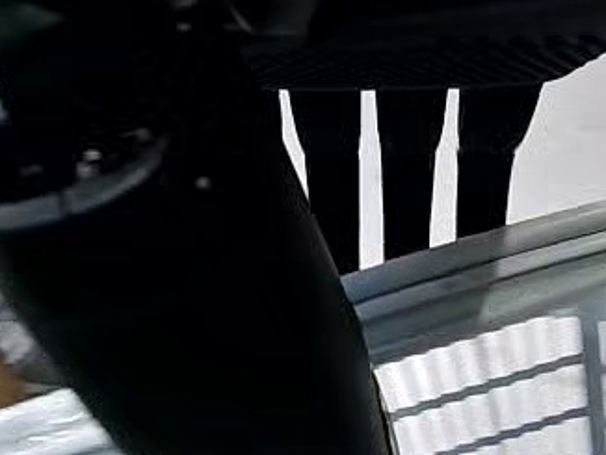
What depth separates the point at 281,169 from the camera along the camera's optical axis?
0.061 metres

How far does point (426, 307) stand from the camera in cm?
11.6

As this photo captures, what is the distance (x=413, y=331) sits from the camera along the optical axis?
11.7 centimetres

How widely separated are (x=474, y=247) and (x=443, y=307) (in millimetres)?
14

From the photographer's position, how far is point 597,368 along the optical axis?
0.921 ft

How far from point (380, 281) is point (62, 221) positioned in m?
0.073

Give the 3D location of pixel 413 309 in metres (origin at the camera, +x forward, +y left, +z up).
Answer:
(0.116, -0.024, -0.017)

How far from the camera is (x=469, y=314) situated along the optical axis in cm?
11.7

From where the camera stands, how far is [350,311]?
7.1 centimetres

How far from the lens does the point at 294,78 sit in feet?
0.255

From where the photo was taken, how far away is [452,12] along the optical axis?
0.062m

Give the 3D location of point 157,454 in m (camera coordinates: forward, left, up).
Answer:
(0.065, 0.016, -0.026)

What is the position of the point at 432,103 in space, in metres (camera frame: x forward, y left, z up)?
(0.115, -0.027, 0.026)

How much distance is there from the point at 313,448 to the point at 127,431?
2.1 centimetres

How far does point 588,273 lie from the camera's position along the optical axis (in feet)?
0.384

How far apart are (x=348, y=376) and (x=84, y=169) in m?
0.037
